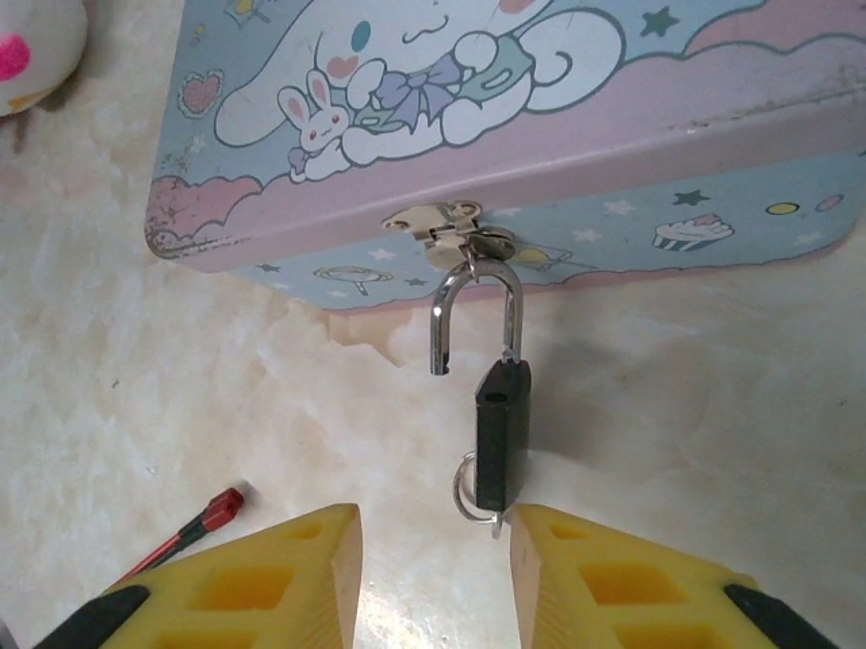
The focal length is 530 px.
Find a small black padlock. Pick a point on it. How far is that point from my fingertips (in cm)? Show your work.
Where the fingertips would meet: pixel (436, 531), depth: about 9.3 cm
Small black padlock: pixel (506, 386), depth: about 13.0 cm
Ahead = object depth - fingertip depth = 13.0 - 9.3 = 3.7 cm
Right of the fingertips: about 1.7 cm
Down from the fingertips: about -2.2 cm
Distance = sqrt(ahead^2 + right^2 + down^2) = sqrt(3.7^2 + 1.7^2 + (-2.2)^2) = 4.6 cm
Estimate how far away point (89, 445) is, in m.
0.26
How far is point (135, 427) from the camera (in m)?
0.25
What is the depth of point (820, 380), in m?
0.13
